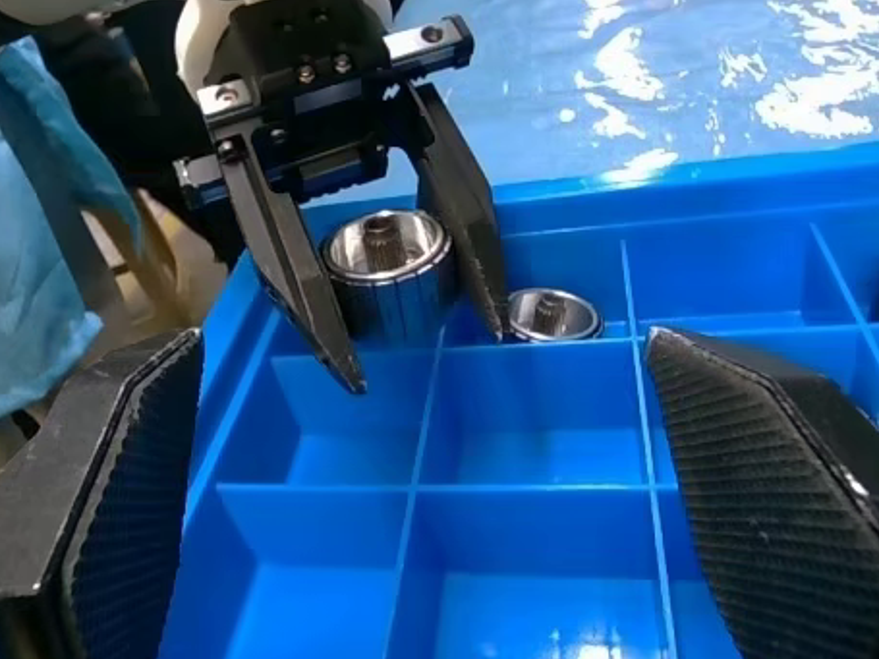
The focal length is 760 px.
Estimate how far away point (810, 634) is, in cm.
6.8
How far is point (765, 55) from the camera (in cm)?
42.3
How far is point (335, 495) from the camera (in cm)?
19.8
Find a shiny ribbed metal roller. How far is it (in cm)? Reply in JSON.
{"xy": [387, 259], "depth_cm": 19.8}
